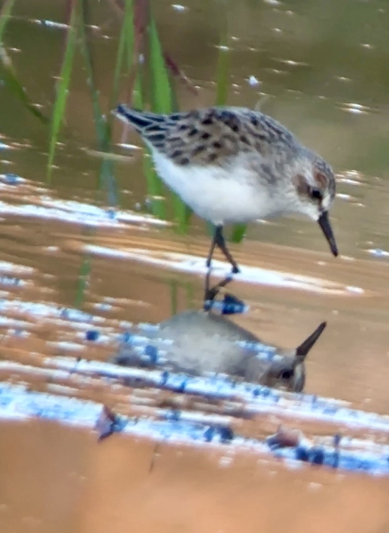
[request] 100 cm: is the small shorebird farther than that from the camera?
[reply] No.
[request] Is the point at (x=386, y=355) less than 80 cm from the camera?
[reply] Yes.
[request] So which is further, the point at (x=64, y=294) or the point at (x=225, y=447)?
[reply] The point at (x=64, y=294).
